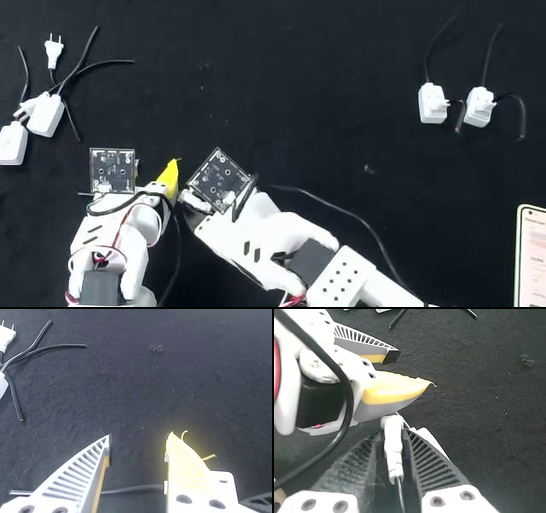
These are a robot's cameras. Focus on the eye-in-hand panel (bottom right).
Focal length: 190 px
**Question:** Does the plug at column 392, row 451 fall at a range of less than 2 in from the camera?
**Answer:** no

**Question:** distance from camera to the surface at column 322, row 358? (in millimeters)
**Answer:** 77 mm

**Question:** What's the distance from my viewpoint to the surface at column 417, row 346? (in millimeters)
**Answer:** 268 mm

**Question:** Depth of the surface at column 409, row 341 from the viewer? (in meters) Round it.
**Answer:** 0.27 m

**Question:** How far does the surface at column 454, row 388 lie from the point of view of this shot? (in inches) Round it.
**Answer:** 9 in

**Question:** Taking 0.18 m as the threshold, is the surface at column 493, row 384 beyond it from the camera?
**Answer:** yes

